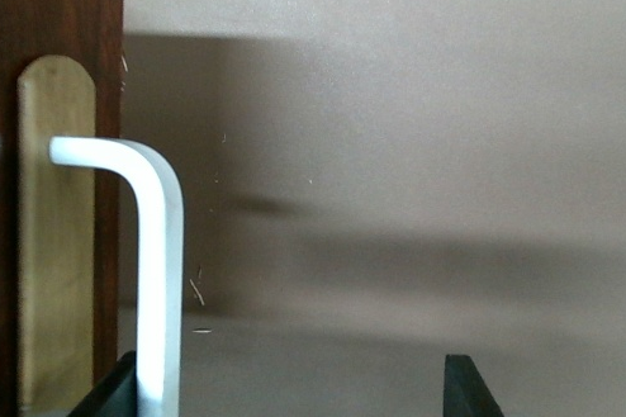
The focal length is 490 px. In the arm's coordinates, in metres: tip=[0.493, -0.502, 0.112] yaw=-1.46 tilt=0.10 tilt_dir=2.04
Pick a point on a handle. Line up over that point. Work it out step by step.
Handle: pixel (157, 302)
Going straight down, the gripper lands at: (333, 261)
Offset right in the picture ≈ -0.032 m
Offset up in the picture ≈ 0.035 m (measured in the arm's xy plane; from this camera angle, the point appears below the landing spot)
Picture right, in the arm's axes = (cos(yaw), sin(yaw)) = (cos(-1.46), sin(-1.46)) = (0.111, -0.994)
Picture up, in the arm's axes = (-sin(yaw), cos(yaw)) = (0.994, 0.111)
Move = offset right × picture right + offset up × picture up = -0.032 × (0.111, -0.994) + 0.035 × (0.994, 0.111) = (0.031, 0.036) m
Target = tip + move = (0.493, -0.502) + (0.031, 0.036) = (0.524, -0.466) m
Length of the move = √(0.031² + 0.036²) = 0.048 m
Lined up before moving (within 0.02 m)? 0.048 ≥ 0.02, so no
